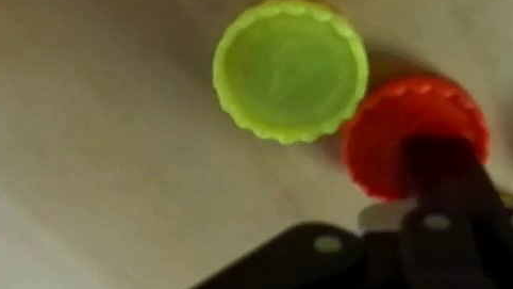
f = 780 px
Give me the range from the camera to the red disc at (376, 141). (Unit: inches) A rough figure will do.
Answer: Somewhere near 7 in.
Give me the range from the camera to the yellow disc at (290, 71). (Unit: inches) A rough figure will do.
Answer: Somewhere near 6 in.
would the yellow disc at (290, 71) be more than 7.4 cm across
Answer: No
